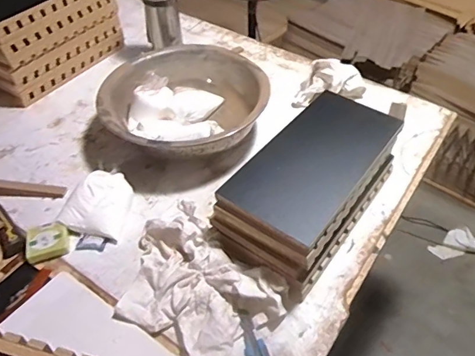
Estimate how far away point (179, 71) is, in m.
0.94
